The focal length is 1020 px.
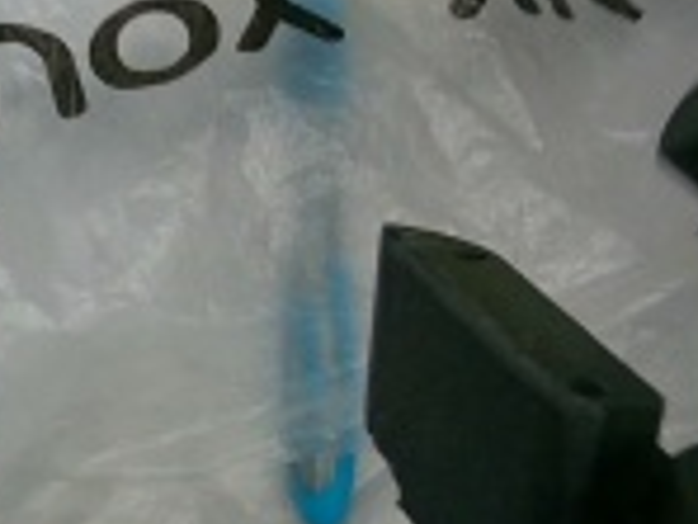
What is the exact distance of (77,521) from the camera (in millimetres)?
170

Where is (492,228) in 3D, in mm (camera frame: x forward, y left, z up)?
(211, -26, 7)

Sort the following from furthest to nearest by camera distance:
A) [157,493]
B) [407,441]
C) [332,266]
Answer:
[332,266], [157,493], [407,441]

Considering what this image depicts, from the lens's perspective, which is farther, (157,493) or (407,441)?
(157,493)

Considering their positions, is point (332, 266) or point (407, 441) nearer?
point (407, 441)

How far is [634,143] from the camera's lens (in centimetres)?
22.6

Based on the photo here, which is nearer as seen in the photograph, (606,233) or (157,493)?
(157,493)

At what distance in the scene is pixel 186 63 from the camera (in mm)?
219

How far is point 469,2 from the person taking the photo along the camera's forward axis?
0.781 feet

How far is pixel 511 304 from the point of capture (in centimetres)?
9.2

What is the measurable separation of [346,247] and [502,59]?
0.059m

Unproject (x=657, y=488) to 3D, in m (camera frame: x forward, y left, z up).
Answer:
(0.078, -0.020, -0.016)

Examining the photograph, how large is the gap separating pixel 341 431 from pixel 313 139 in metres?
0.062

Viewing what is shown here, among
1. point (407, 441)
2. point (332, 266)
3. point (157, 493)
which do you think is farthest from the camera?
point (332, 266)

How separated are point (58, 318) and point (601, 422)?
0.131 metres

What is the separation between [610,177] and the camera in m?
0.221

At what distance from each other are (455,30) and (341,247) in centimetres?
6.1

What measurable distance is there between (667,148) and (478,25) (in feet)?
0.246

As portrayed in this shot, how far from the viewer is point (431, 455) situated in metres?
0.096

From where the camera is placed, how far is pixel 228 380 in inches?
7.36

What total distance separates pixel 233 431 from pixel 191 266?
3.4cm

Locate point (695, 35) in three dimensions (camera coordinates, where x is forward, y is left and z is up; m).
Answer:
(0.242, -0.072, 0.049)

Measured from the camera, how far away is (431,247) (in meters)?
0.102
